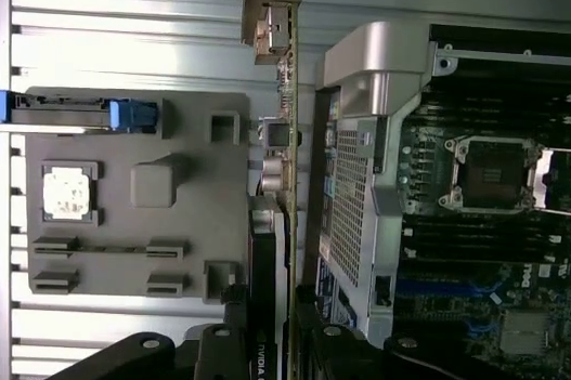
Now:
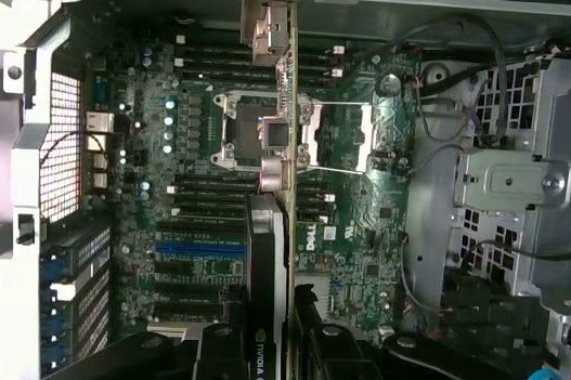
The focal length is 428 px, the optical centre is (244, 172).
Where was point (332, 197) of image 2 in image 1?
[558, 238]
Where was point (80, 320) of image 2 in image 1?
hidden
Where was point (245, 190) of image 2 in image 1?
[468, 230]
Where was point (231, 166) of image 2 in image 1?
[457, 207]
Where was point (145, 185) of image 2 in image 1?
hidden
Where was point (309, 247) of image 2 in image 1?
[524, 284]
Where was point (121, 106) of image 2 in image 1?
hidden
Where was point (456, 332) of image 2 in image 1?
out of view
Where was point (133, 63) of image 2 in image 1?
hidden
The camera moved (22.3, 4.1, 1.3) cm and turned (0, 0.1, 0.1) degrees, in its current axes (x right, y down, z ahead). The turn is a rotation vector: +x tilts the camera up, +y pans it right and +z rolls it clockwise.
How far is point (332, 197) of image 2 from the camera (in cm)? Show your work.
Same point in image 1: (558, 238)
Lens distortion: small
Corrected for the turn = (558, 238) rotated by (0, -0.1, -0.1) degrees = (557, 237)
Disparity in x = 557 - 332 = 225 px
Pixels from centre = 557 - 244 = 313 px
Depth = (focal length × move right - pixels from centre × move ahead) / disparity = (428 × 22.3 - 313 × 1.3) / 225 = (9544.4 - 406.9) / 225 = 9137.5 / 225 = 40.6 cm
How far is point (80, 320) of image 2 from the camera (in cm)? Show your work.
Same point in image 1: hidden, so can't triangulate
Estimated depth ≈ 33.1 cm
